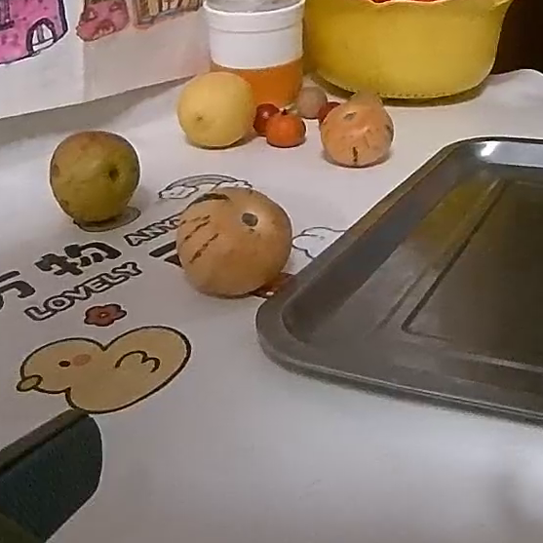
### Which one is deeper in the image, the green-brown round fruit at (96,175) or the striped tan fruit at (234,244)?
The green-brown round fruit, by depth.

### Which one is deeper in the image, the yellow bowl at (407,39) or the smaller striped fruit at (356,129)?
The yellow bowl, by depth.

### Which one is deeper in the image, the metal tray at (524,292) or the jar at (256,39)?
The jar, by depth.

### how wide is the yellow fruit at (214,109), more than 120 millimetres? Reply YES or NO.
NO

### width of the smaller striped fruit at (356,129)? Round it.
Around 5 centimetres, I'd say.

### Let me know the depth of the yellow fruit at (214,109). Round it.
About 50 centimetres from the camera.

